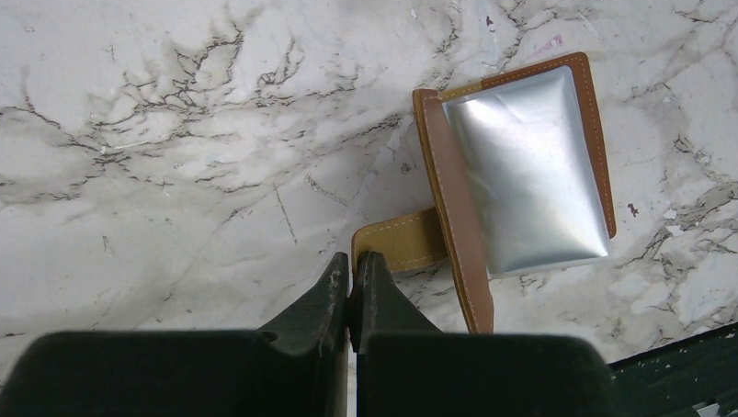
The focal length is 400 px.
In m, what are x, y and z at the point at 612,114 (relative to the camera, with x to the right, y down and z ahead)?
(0.135, -0.052, 0.215)

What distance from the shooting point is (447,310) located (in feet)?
0.716

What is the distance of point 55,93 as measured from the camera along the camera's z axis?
0.176 meters

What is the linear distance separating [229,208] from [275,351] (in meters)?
0.164

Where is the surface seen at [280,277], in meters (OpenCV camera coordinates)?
(-0.044, 0.035, 0.202)

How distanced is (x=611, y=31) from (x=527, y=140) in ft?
0.279

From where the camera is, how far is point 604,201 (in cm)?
21.6

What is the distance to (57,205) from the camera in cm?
18.2

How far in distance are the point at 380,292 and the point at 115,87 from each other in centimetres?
15.9

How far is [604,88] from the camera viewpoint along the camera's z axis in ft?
0.696

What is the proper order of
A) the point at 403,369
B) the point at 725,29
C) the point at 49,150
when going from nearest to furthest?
the point at 403,369 < the point at 49,150 < the point at 725,29

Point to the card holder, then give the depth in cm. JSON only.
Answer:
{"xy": [528, 170], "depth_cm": 18.9}

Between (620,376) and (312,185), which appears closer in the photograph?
(312,185)

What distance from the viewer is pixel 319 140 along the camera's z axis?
0.195 m

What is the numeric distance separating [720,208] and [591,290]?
9.7 cm

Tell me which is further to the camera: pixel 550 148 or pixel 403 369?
pixel 550 148

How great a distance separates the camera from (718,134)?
0.744 feet

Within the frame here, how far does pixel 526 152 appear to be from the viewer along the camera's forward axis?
188 mm
